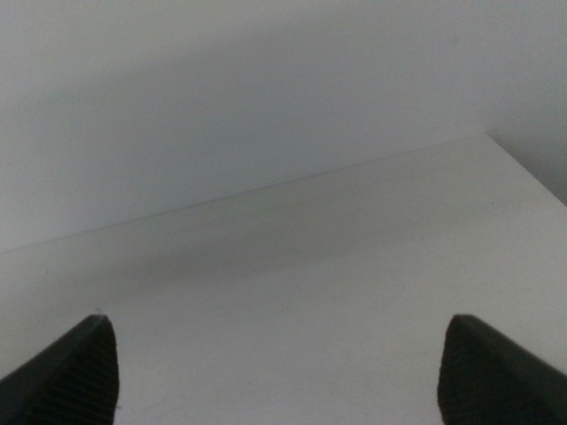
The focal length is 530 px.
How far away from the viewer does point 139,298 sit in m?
0.501

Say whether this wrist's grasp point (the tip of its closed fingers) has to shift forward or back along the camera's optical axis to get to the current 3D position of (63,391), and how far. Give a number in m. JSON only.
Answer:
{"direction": "back", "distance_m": 0.031}

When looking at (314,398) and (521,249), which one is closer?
(314,398)

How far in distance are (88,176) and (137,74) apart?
0.143 m

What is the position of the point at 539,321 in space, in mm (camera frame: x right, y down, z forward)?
(163, 70, 357)

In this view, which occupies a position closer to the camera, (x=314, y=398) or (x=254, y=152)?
(x=314, y=398)

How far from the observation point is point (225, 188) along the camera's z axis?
0.651 meters

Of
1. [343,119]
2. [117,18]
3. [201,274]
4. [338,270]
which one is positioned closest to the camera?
[338,270]

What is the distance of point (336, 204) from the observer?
1.874ft

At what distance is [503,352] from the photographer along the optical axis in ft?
0.328

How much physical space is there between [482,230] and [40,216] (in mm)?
513

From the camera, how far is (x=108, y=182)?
641mm

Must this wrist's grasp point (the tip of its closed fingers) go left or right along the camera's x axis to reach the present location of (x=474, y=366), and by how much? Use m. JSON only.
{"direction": "right", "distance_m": 0.038}

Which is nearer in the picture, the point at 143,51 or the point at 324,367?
the point at 324,367

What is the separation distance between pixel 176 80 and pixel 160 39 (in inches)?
1.83

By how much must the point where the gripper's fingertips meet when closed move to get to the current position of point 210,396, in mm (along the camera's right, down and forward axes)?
(-48, 94, 247)

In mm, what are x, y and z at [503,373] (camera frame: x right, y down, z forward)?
(38, 28, 95)

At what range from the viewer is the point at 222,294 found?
0.472 m

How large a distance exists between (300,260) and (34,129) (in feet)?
1.159

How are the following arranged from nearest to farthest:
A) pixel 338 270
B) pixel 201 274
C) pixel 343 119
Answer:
1. pixel 338 270
2. pixel 201 274
3. pixel 343 119

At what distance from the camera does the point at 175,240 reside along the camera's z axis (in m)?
0.593

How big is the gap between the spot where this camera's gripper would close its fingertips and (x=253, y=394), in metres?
0.256

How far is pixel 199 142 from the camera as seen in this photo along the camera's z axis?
2.036 feet

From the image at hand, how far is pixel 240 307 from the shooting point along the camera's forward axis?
1.469ft

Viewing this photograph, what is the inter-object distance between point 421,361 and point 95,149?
44.5 cm

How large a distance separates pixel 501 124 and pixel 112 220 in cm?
47.7

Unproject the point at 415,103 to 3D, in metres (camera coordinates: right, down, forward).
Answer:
(0.146, -0.122, 0.611)
